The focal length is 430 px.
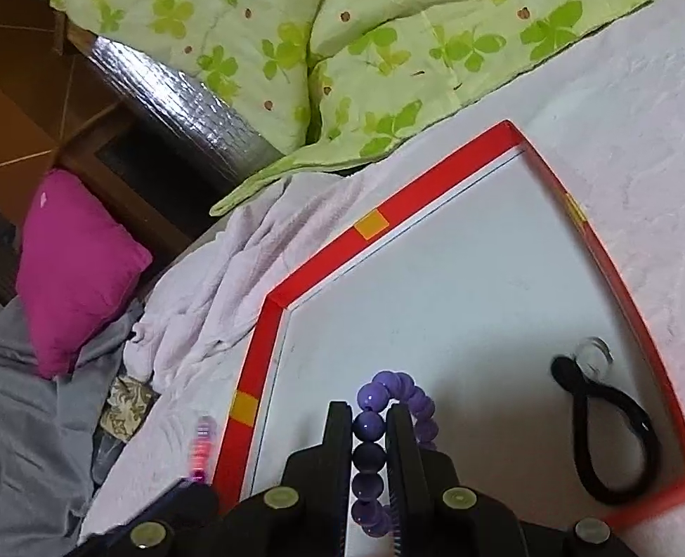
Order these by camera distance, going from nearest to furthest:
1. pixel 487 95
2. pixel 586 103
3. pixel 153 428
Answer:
pixel 586 103, pixel 487 95, pixel 153 428

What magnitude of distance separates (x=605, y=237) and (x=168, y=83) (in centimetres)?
99.0

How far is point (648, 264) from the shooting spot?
16.9 centimetres

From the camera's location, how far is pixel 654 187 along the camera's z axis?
0.192m

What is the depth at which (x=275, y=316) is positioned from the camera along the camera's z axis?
0.396 m

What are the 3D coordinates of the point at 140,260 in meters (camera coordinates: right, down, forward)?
(-0.382, -0.038, 0.756)

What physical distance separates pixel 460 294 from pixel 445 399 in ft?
0.220

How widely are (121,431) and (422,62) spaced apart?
0.750 metres

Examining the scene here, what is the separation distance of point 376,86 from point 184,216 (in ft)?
1.865

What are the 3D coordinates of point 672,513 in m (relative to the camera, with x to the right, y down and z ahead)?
(0.110, 0.077, 0.097)

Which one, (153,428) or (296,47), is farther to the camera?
(296,47)

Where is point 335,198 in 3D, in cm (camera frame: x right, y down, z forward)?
(-0.9, -9.8, 52.3)

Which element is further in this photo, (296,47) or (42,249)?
(42,249)

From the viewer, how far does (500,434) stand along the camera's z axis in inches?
6.59

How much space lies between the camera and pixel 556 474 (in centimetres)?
13.7

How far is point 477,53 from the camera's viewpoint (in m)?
0.522

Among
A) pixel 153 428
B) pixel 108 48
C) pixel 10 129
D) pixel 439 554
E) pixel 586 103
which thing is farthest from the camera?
pixel 108 48

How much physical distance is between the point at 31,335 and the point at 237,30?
767mm

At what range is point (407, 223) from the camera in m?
0.338

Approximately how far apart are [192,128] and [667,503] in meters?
1.088

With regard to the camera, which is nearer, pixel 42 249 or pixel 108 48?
pixel 42 249

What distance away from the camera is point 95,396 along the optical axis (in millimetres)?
653

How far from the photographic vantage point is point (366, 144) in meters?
0.581
